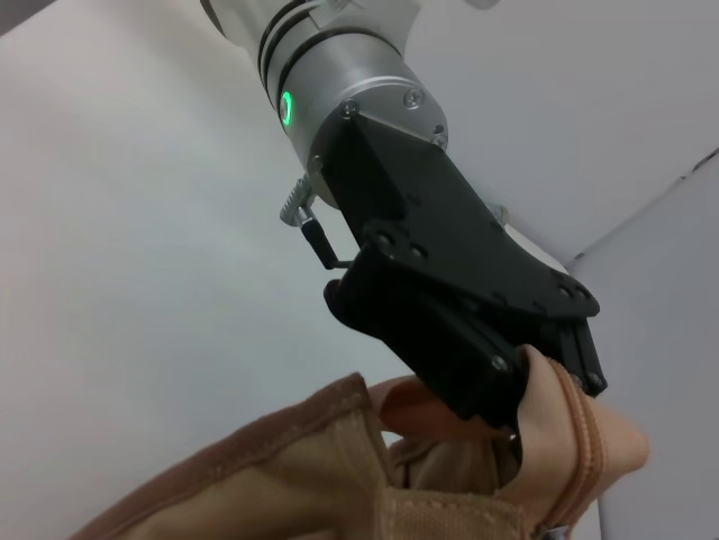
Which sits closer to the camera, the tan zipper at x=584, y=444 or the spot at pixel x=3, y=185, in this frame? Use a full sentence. In the depth comparison of the tan zipper at x=584, y=444 and the spot at pixel x=3, y=185, the closer one is the tan zipper at x=584, y=444.
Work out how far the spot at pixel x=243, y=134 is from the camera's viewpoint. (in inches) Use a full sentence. From where the picture was taken, the spot at pixel x=243, y=134 is about 22.9 inches away.
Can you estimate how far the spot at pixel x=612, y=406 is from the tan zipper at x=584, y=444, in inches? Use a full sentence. As the crow flies, the tan zipper at x=584, y=444 to the spot at pixel x=612, y=406 is 20.2 inches.
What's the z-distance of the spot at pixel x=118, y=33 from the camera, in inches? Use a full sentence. From where the picture was taken, the spot at pixel x=118, y=33 is about 22.2 inches away.
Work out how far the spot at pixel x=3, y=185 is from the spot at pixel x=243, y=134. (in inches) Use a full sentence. Between the spot at pixel x=3, y=185 and the spot at pixel x=243, y=134, the distance is 8.4 inches.
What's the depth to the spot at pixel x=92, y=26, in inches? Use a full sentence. The spot at pixel x=92, y=26 is at a depth of 21.6 inches.
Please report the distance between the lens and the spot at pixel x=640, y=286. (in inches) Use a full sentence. The distance between the lens and the spot at pixel x=640, y=286 is 27.1 inches.
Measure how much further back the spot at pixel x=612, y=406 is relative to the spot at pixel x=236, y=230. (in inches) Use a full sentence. Seen from the camera, the spot at pixel x=612, y=406 lies further off than the spot at pixel x=236, y=230 by about 4.8 inches.
